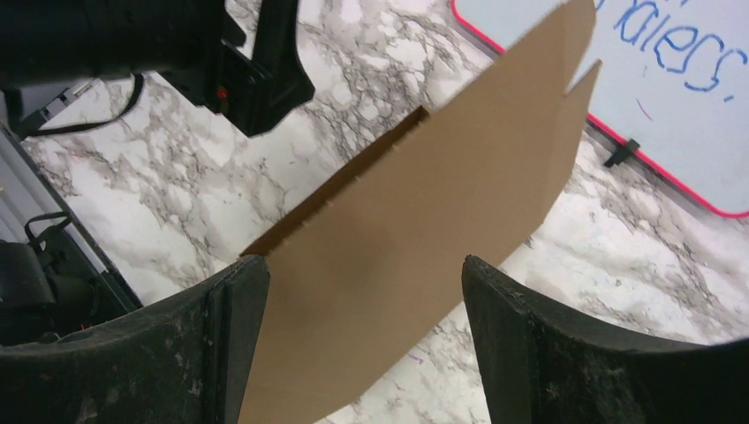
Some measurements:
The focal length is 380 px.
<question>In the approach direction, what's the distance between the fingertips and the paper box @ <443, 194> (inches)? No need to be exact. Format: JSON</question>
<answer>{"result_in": 3}</answer>
